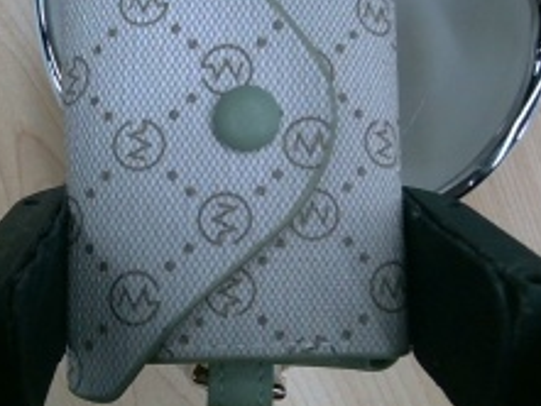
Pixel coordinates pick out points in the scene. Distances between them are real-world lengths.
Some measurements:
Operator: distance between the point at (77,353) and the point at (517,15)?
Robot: 11.6 cm or so.
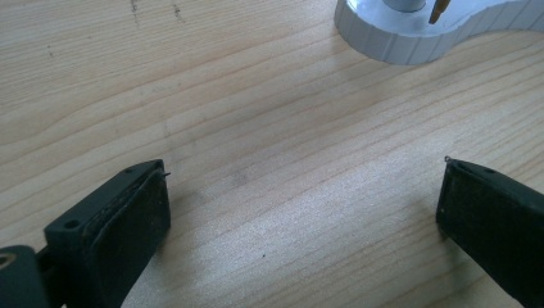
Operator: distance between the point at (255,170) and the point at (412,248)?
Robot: 6.0 cm or so.
